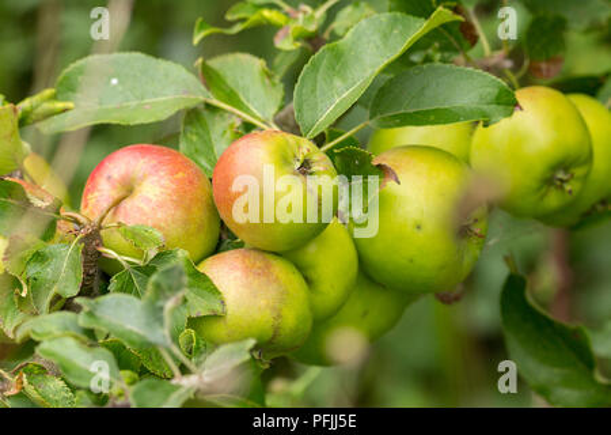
<question>Depth to the green leaf at <122, 91>, please. [centimetres] Number only.</question>
<answer>54</answer>
<question>Depth to the surface at <550, 101>, please. [centimetres] Number only.</question>
<answer>54</answer>
<question>Depth to the surface at <284, 173>, please. [centimetres] Number only.</question>
<answer>47</answer>
<question>Depth to the surface at <236, 170>, please. [centimetres] Number only.</question>
<answer>47</answer>
<question>Depth to the surface at <211, 127>, please. [centimetres] Number only.</question>
<answer>54</answer>
<question>Say how far the surface at <236, 170> is from the green leaf at <122, 91>. [centimetres] Number only.</question>
<answer>10</answer>
<question>need distance the surface at <550, 101> to the surface at <284, 173>
[centimetres] Number only.</question>
<answer>15</answer>
